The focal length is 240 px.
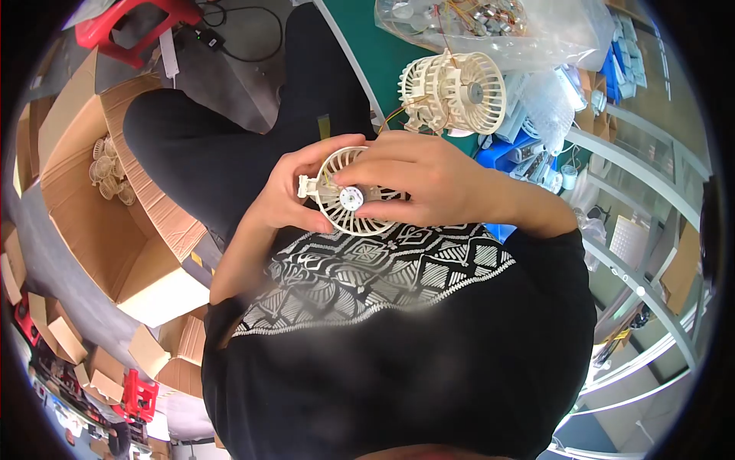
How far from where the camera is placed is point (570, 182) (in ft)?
1.48

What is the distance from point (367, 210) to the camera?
21.7cm

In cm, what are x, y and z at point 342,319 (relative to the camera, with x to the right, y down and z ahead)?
(-1.8, 8.8, 23.0)

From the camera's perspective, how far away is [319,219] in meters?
0.21

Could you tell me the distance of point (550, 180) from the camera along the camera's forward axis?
0.36 metres

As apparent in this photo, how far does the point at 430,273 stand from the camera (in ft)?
0.78

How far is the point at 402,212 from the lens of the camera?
205mm

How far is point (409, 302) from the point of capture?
22.0 cm

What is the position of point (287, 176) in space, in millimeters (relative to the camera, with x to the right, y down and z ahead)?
(-74, -58, 227)

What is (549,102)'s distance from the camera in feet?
0.80

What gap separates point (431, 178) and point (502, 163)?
11.46 inches

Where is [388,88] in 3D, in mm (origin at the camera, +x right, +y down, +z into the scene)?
(33, -167, 231)

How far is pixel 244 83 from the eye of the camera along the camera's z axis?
640 millimetres
